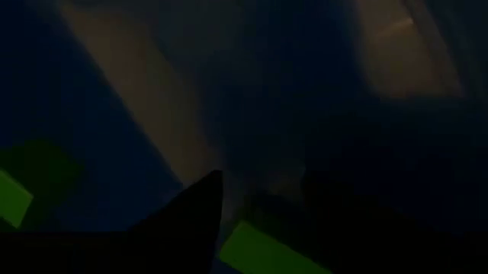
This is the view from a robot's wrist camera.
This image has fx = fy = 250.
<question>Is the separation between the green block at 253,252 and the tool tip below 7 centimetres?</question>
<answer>Yes.</answer>
